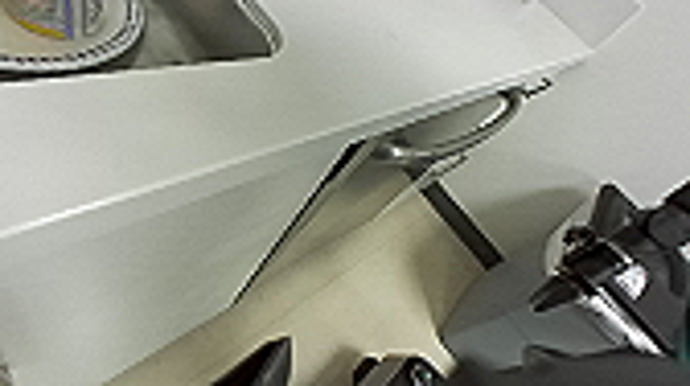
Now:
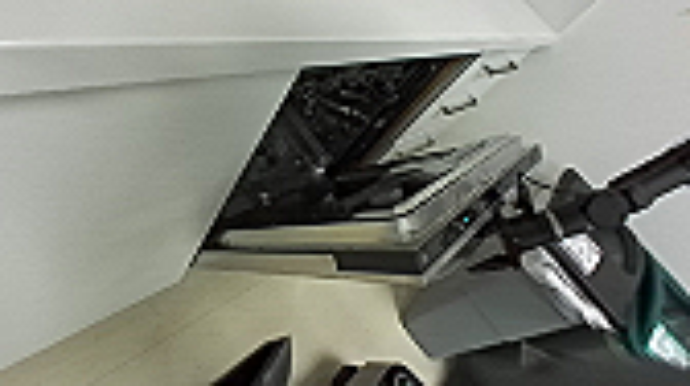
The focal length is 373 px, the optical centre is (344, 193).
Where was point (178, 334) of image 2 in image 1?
[204, 327]
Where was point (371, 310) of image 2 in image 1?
[388, 303]
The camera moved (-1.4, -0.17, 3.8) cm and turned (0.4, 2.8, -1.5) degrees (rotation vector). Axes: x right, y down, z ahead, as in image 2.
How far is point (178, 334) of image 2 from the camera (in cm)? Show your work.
Match in image 1: (204, 327)
Lens distortion: small
Without the rotation = (204, 327) rotated by (-0.4, -2.8, 1.5) degrees = (179, 329)
Parallax in y = 329 - 334 = -5 px, too small to triangulate
Estimated depth ≈ 101.0 cm
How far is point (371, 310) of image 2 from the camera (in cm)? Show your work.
Match in image 1: (388, 303)
Lens distortion: small
Without the rotation = (388, 303) rotated by (-0.4, -2.8, 1.5) degrees = (367, 306)
Parallax in x = 367 - 371 = -4 px, too small to triangulate
Estimated depth ≈ 140.1 cm
